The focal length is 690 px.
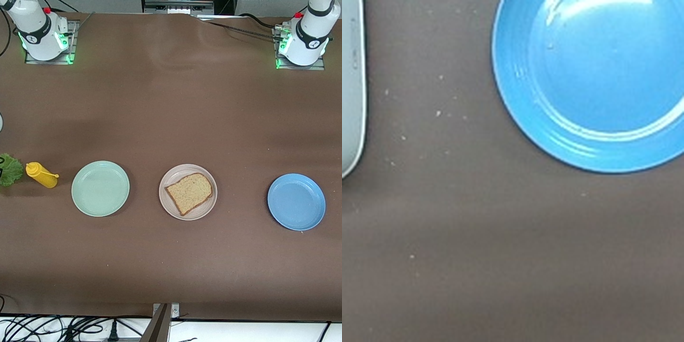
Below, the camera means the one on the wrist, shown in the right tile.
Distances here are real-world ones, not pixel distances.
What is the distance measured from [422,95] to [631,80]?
0.570ft

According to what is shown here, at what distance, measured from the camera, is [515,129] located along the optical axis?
0.579 meters

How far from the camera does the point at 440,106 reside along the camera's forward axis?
0.577 m

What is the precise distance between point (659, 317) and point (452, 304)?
0.185 metres

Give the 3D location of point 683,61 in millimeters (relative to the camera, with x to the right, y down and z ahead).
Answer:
(137, -89, 558)

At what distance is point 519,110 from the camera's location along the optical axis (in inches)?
21.93

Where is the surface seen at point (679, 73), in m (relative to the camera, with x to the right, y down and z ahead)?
(0.135, -0.079, 0.560)

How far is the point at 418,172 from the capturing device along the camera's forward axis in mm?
586

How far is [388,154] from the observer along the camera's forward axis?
1.914 ft

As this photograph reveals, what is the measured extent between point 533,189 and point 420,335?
16.8 centimetres

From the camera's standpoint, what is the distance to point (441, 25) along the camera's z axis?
567mm

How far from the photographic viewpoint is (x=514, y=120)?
578 mm

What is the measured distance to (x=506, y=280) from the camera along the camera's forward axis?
0.599m

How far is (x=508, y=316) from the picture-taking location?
604mm

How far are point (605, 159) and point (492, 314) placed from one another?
17.1 centimetres

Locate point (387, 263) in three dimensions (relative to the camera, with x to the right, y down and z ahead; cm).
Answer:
(-11.1, 8.2, 59.8)
